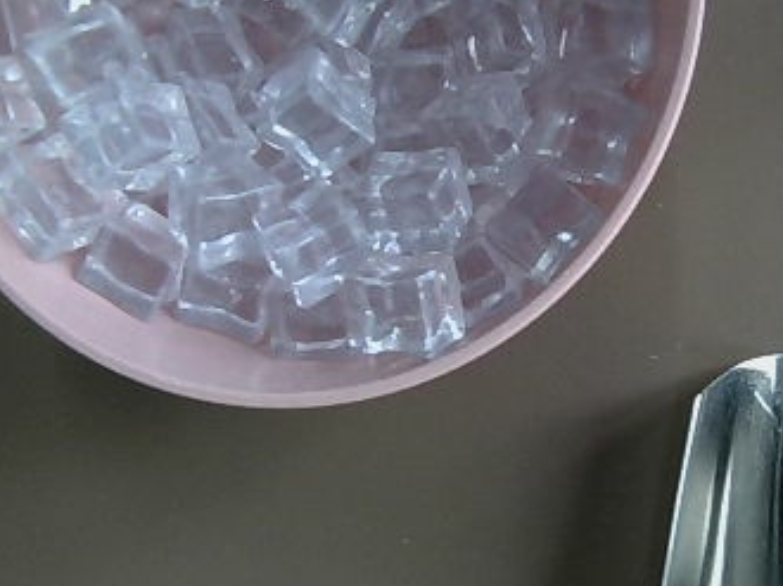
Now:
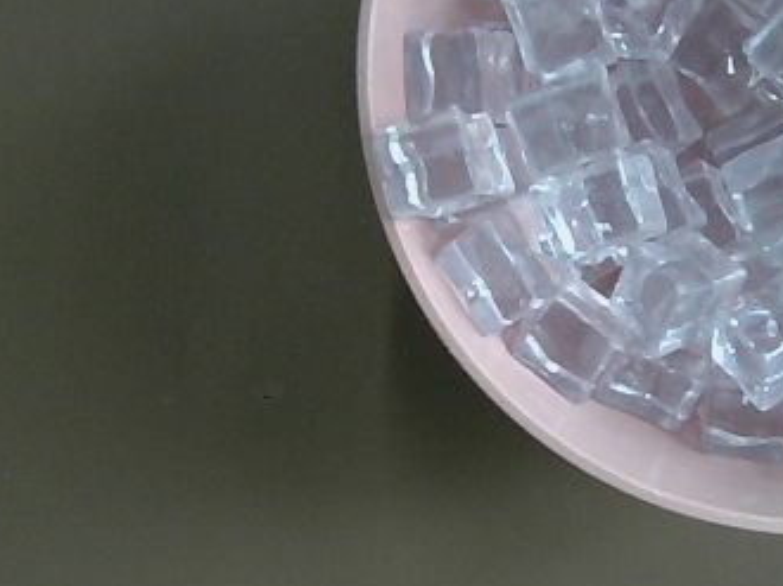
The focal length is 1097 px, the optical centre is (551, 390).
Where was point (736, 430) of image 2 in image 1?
[305, 337]
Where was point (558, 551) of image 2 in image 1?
[225, 486]
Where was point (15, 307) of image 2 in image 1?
out of view
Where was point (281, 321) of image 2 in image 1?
out of view
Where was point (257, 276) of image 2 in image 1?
out of view
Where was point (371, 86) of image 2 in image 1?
out of view
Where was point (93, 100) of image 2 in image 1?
out of view
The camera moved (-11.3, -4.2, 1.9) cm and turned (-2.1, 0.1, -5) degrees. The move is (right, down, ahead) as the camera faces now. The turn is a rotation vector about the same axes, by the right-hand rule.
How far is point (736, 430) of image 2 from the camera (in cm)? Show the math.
Same point in image 1: (305, 337)
Lens distortion: small
With the camera's turn undone = (305, 337) rotated by (2.1, -0.1, 5) degrees = (310, 275)
Parallax in x = 310 - 736 = -426 px
Pixels from centre = 310 - 551 = -241 px
Depth = (focal length · move right - pixels from centre · move ahead) / parallax = (1097 · (-11.3) - (-241) · 1.9) / (-426) = (-12396.1 - (-457.9)) / (-426) = -11938.2 / (-426) = 28.0 cm
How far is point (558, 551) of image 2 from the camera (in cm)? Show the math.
Same point in image 1: (225, 486)
Lens distortion: small
With the camera's turn undone = (225, 486) rotated by (2.1, -0.1, 5) degrees = (218, 417)
Parallax in x = 218 - 558 = -340 px
Pixels from centre = 218 - 551 = -333 px
Depth = (focal length · move right - pixels from centre · move ahead) / parallax = (1097 · (-11.3) - (-333) · 1.9) / (-340) = (-12396.1 - (-632.7)) / (-340) = -11763.4 / (-340) = 34.6 cm
